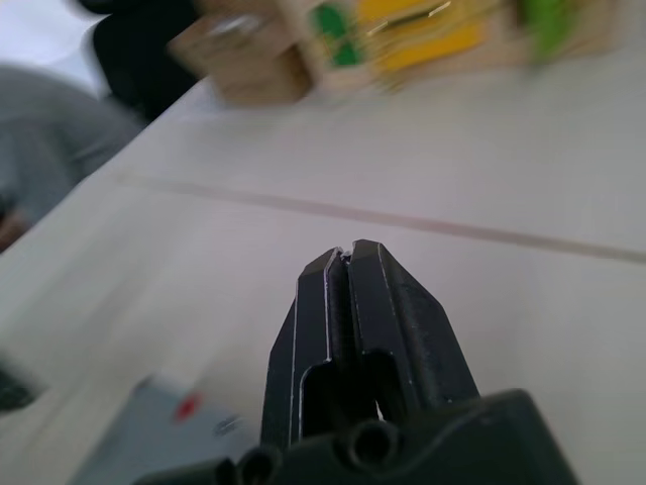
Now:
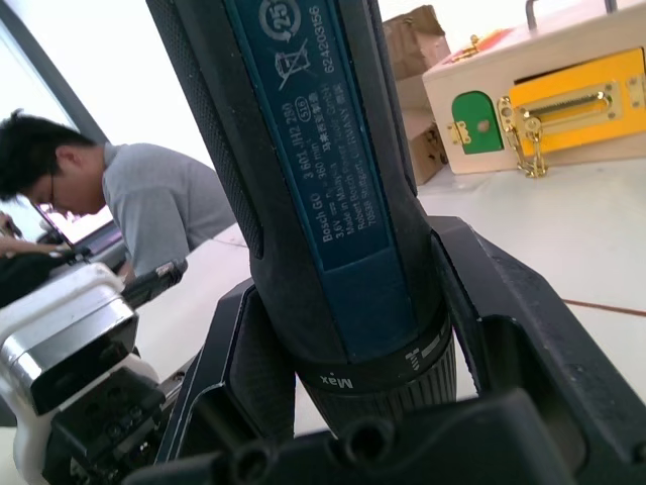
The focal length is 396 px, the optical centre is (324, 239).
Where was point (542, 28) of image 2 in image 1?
out of view
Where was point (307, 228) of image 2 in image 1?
moved
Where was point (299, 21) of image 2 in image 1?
out of view
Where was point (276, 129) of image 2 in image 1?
moved
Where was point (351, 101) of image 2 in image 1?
moved
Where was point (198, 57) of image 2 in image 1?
moved
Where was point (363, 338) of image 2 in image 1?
moved
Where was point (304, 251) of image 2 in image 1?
moved
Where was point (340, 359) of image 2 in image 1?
moved
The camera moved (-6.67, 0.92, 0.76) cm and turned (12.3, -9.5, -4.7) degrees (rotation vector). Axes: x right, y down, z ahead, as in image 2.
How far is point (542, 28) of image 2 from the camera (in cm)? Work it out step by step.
Match in image 1: out of view, so can't triangulate
Depth by eye ≈ 34.7 cm
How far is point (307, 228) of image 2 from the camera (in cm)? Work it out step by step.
Match in image 1: it moved, so can't triangulate
Depth by eye ≈ 6.3 cm
